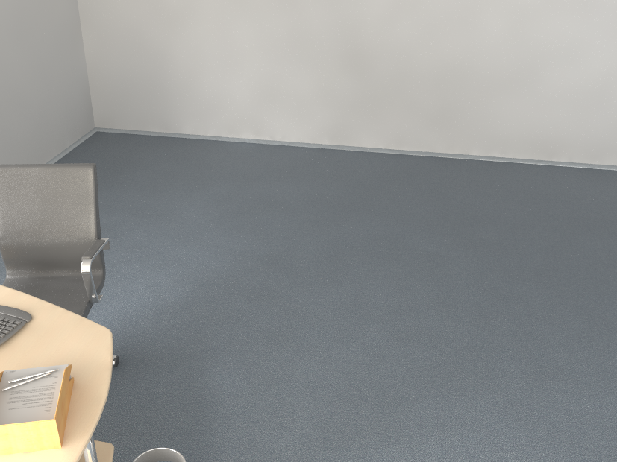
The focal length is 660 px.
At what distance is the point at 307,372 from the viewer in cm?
343

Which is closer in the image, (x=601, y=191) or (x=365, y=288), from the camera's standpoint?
(x=365, y=288)

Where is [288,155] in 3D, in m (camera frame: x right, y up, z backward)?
(-0.18, 0.69, -5.99)

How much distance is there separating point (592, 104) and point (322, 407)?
3.81 metres

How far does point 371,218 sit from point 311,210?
458mm

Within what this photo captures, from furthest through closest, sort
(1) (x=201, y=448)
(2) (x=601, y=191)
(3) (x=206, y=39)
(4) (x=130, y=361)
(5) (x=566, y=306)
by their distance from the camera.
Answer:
(3) (x=206, y=39)
(2) (x=601, y=191)
(5) (x=566, y=306)
(4) (x=130, y=361)
(1) (x=201, y=448)

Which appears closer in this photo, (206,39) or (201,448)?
(201,448)

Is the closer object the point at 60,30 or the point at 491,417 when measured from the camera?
the point at 491,417

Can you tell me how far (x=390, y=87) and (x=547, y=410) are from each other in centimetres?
335

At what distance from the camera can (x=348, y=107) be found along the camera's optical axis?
19.5ft

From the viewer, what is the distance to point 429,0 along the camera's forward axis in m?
5.40

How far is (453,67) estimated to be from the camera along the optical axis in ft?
18.5

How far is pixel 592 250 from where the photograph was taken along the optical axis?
457 cm

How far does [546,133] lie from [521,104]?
0.34 m

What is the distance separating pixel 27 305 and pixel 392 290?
2.21 meters

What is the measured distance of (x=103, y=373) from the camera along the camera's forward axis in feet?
7.55

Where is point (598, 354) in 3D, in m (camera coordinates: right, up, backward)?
(1.54, -0.65, -3.61)

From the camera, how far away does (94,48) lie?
20.0 feet

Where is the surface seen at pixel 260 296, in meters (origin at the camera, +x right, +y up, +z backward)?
(-0.29, -0.40, -4.01)

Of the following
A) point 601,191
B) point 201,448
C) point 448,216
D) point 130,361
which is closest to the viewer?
point 201,448

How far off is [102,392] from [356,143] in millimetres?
4267

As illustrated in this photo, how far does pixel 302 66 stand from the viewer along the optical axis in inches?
230

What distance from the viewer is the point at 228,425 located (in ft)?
10.1
